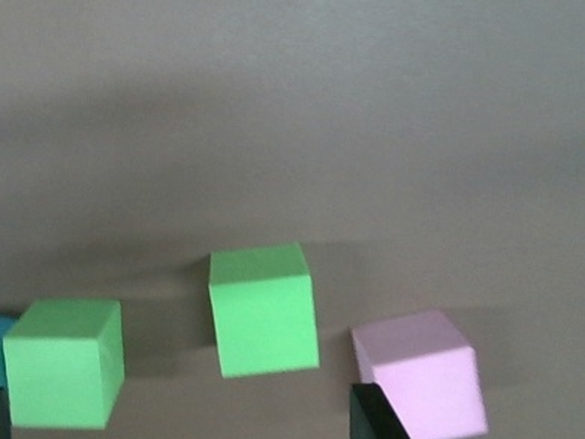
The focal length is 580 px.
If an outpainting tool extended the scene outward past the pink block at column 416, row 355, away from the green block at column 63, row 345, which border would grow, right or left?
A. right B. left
A.
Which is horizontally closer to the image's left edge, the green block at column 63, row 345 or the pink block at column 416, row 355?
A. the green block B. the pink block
A.
